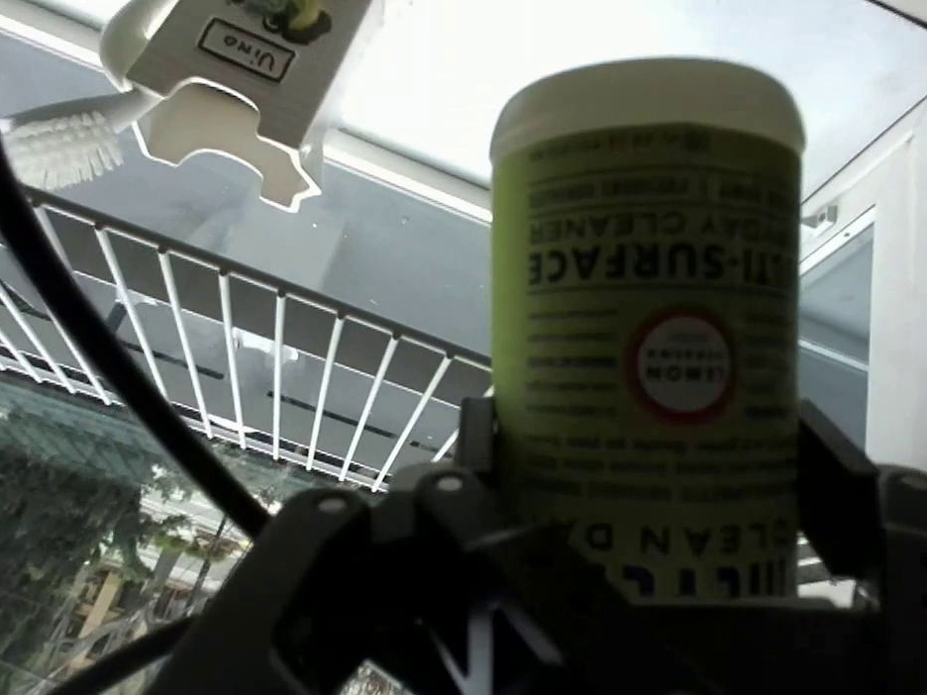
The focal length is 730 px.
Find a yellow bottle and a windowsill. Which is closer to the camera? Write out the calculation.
Yellow bottle: pixel (646, 297), depth ≈ 12.9 cm
Windowsill: pixel (850, 90), depth ≈ 53.0 cm
Depths: 12.9 < 53.0
Closer: yellow bottle
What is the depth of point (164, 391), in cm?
47.7
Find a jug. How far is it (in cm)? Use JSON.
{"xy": [284, 93], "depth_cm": 47.3}
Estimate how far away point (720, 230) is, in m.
0.130
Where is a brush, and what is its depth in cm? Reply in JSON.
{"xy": [60, 149], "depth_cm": 41.3}
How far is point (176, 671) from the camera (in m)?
0.082
